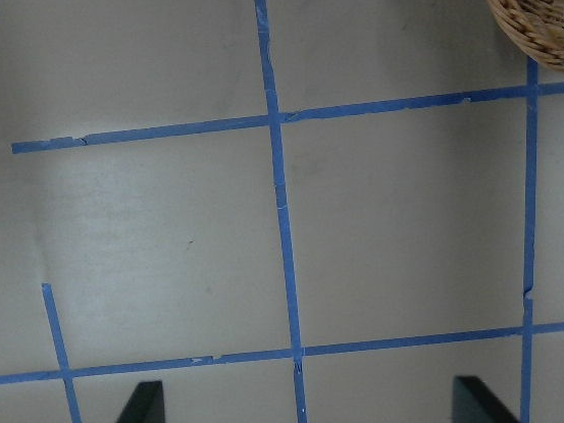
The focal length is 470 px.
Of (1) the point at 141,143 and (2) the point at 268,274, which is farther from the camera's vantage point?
(2) the point at 268,274

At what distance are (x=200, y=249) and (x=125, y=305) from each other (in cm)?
9.8

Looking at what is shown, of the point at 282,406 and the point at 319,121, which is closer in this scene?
the point at 319,121

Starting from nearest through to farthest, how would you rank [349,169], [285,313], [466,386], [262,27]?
[466,386] → [262,27] → [349,169] → [285,313]

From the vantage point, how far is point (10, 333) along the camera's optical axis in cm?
48.2

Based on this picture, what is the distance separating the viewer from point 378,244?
46.7 cm

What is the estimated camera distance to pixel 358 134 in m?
0.444

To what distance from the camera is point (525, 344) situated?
1.614ft

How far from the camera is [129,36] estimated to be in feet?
1.387

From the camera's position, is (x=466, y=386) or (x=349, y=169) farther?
(x=349, y=169)

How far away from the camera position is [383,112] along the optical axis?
1.443 ft

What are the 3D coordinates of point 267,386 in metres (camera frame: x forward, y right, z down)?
(0.498, -0.015, 0.185)

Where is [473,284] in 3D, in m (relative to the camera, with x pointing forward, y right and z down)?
(0.477, 0.191, 0.073)

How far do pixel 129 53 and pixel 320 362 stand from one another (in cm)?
35.5

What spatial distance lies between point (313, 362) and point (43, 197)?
1.038ft

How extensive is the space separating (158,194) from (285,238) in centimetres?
12.9

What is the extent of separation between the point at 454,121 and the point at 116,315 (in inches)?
14.94

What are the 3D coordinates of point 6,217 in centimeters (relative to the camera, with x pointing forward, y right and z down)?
(45.6, -26.9, 0.6)

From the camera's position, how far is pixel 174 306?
1.568 ft

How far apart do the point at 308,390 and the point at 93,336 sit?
0.760 feet

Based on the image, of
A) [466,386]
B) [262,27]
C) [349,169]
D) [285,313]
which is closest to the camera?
[466,386]

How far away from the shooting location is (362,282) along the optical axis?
0.475 m

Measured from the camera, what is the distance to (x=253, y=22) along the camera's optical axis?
1.384 ft
